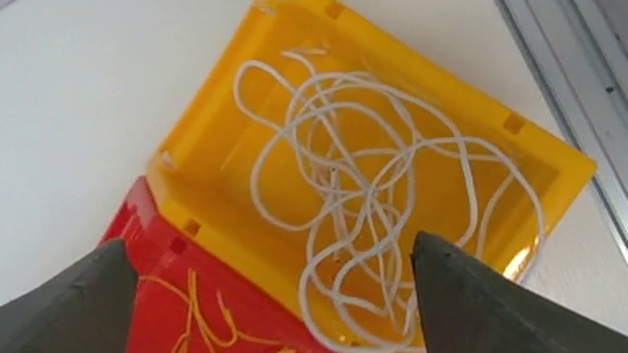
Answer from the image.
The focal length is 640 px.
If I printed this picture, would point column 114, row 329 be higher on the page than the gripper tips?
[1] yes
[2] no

[2]

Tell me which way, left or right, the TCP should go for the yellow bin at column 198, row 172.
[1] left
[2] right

[1]

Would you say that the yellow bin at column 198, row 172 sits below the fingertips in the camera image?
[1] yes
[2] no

[2]

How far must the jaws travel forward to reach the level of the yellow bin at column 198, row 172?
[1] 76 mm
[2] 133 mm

[2]

